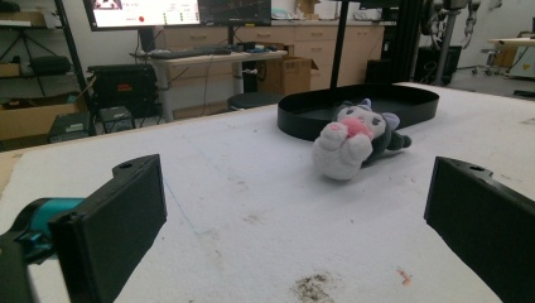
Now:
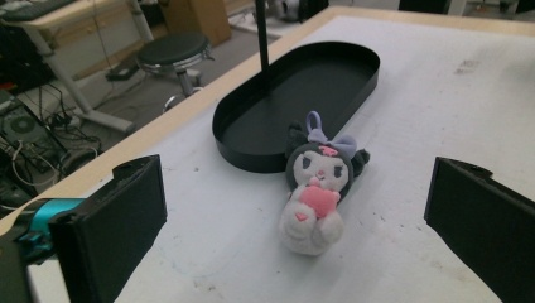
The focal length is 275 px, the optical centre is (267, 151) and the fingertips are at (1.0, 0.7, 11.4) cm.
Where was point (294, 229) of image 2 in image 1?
[326, 135]
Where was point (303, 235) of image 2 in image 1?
[333, 143]
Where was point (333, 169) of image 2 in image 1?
[372, 119]
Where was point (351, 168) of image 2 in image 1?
[389, 129]
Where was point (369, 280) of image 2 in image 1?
[386, 207]
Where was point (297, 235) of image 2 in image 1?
[327, 142]
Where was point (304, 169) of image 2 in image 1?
[347, 115]
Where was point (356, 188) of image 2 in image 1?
[392, 161]
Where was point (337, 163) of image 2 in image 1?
[377, 117]
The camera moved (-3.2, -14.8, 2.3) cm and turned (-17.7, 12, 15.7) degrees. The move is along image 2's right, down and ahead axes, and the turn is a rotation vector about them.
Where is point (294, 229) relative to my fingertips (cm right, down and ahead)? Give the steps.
Match in image 1: (326, 135)
Lens distortion: small
Without the rotation = (326, 135) rotated by (17.7, -12, -15.7) degrees = (251, 39)
Disparity in y = 39 - 229 = -190 px
Pixels from centre = 39 - 151 = -112 px
Depth = (focal length · move down - pixels from centre · move ahead) / disparity = (275 · (-14.8) - (-112) · 2.3) / (-190) = (-4070 - (-257.6)) / (-190) = -3812.4 / (-190) = 20.1 cm
Right of the camera = (x - centre x) · depth / focal length = (294 - 267) · 20.1 / 275 = 2.0 cm
Down from the camera = (y - centre y) · depth / focal length = (229 - 151) · 20.1 / 275 = 5.7 cm
Offset = (right, down, depth) - fingertips = (2.0, 5.7, 20.1) - (1.0, 0.7, 11.4) = (1.0, 5.0, 8.7) cm
Would closing now pinch that exact spot? no
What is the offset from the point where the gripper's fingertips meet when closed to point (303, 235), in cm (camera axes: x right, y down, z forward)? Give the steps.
Match in image 1: (333, 143)
Lens distortion: small
Without the rotation = (333, 143) rotated by (17.7, -12, -15.7) degrees = (260, 46)
Disparity in y = 46 - 235 = -189 px
Pixels from centre = 46 - 151 = -105 px
Depth = (focal length · move down - pixels from centre · move ahead) / disparity = (275 · (-14.8) - (-105) · 2.3) / (-189) = (-4070 - (-241.5)) / (-189) = -3828.5 / (-189) = 20.3 cm
Right of the camera = (x - centre x) · depth / focal length = (303 - 267) · 20.3 / 275 = 2.7 cm
Down from the camera = (y - centre y) · depth / focal length = (235 - 151) · 20.3 / 275 = 6.2 cm
Offset = (right, down, depth) - fingertips = (2.7, 6.2, 20.3) - (1.0, 0.7, 11.4) = (1.7, 5.5, 8.9) cm
Would closing now pinch that exact spot? no
